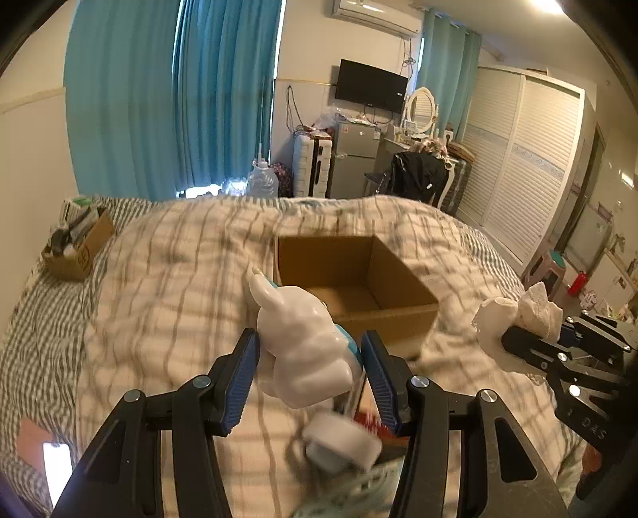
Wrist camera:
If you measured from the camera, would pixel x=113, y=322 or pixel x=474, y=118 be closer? pixel x=113, y=322
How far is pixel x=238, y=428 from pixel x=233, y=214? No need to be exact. 17 in
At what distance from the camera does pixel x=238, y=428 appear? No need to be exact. 8 in
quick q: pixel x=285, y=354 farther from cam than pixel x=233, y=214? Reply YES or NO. NO
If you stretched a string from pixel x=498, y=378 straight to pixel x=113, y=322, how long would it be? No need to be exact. 22 in
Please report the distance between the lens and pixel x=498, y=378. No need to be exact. 9 in
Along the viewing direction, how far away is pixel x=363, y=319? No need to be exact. 10 in
